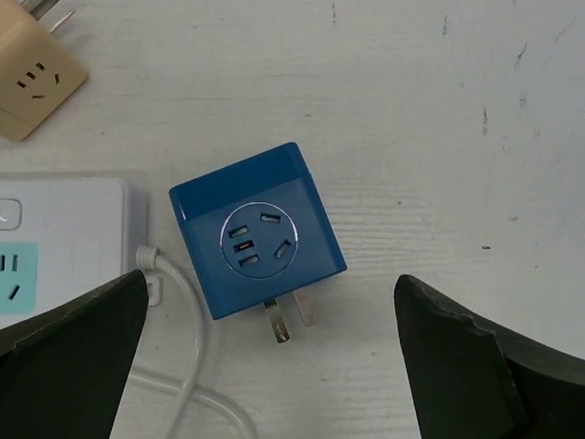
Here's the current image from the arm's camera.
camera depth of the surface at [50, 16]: 263 millimeters
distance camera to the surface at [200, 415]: 231 millimeters
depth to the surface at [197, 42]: 259 millimeters
